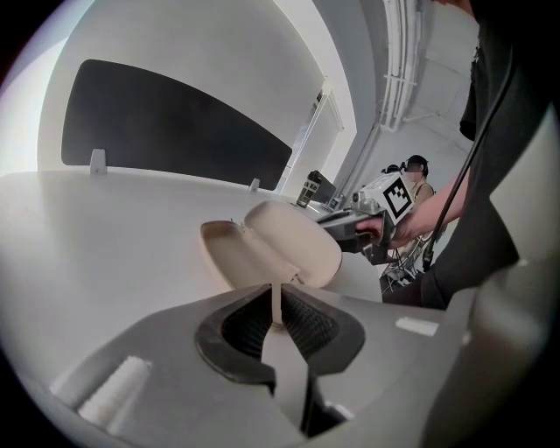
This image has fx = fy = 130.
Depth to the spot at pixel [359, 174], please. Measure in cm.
253 cm.
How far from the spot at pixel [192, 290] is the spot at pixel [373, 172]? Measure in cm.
331 cm.
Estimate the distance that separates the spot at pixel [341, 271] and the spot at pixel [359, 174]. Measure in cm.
301 cm.
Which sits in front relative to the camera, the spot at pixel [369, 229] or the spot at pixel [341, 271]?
The spot at pixel [369, 229].
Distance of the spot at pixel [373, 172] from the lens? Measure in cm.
238 cm.
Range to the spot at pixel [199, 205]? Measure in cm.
26 cm.
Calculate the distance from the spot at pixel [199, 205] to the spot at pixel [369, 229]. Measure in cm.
33 cm.
